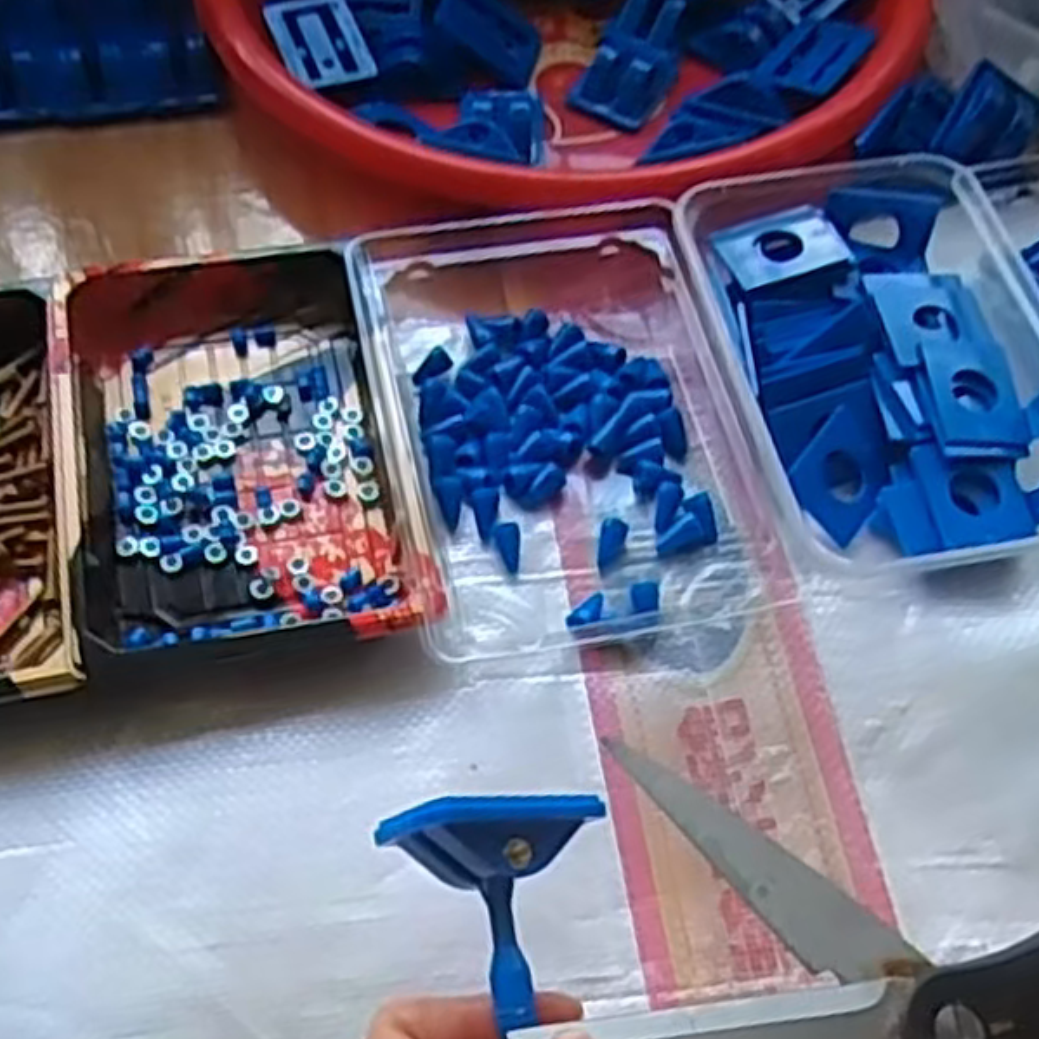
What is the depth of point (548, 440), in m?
0.388
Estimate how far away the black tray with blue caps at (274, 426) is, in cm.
39.2
